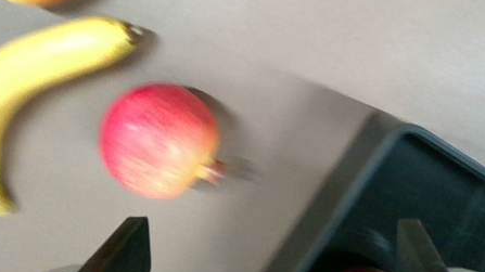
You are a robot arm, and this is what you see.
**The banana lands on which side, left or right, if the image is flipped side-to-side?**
right

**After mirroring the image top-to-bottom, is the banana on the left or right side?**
left

